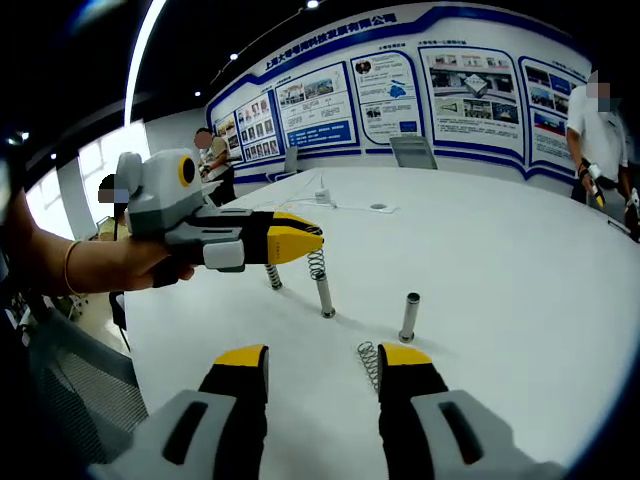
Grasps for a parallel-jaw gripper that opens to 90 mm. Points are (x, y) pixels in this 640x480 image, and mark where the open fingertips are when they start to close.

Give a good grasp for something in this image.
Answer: [[309, 297], [339, 290]]

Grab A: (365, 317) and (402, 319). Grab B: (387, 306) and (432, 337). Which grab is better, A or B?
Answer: B

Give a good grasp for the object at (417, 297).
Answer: [[391, 319], [427, 320]]

